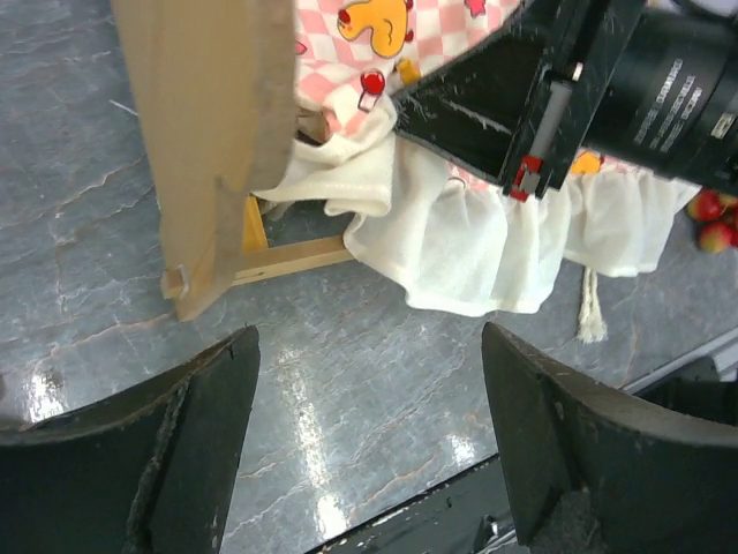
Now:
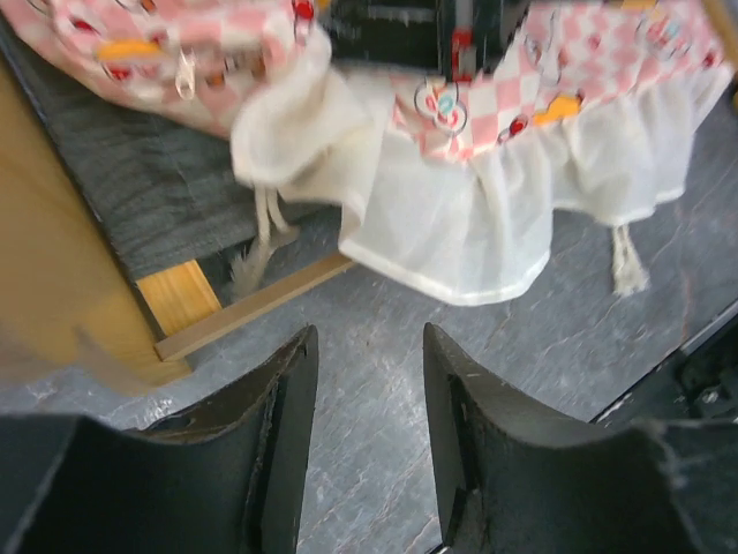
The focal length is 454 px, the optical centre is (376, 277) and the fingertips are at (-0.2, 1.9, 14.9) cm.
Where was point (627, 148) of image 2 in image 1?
[628, 213]
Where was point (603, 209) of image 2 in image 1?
[601, 260]
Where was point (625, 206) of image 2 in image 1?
[621, 260]
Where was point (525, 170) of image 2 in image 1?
[549, 208]
